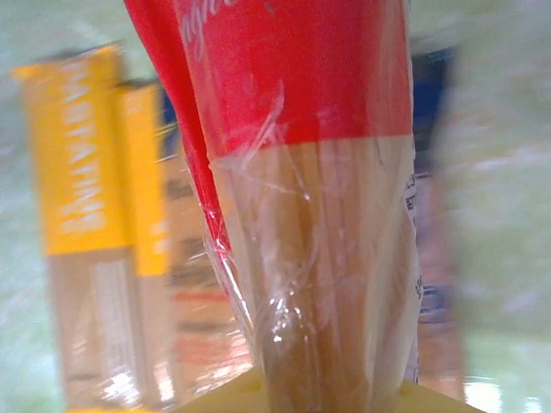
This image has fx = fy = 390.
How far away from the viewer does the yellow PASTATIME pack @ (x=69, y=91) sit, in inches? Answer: Approximately 11.5 in.
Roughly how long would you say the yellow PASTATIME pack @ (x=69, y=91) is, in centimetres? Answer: around 15.1 cm
